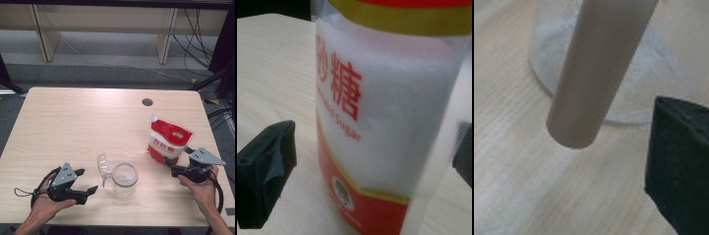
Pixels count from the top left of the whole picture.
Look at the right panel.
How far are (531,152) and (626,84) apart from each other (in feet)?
0.154

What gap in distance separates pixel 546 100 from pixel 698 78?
2.53 inches

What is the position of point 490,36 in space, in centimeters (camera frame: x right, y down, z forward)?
(-5.2, -4.2, 21.3)

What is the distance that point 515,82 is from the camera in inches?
7.80

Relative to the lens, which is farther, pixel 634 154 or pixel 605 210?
pixel 634 154

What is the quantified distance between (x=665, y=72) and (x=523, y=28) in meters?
0.085

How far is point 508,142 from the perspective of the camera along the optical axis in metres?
0.176

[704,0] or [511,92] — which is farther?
[511,92]

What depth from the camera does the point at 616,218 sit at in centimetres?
16.9

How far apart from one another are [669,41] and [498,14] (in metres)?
0.105

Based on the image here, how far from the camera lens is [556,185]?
0.170 metres

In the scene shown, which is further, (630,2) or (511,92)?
(511,92)

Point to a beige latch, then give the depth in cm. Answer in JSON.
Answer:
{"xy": [608, 45], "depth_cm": 12.1}

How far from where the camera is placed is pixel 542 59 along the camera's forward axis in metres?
0.191

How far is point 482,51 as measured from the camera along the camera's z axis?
0.673 ft

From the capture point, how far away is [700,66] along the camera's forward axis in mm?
184

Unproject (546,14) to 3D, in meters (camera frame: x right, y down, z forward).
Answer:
(-0.019, -0.043, 0.176)

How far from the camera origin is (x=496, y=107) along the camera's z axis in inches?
7.33
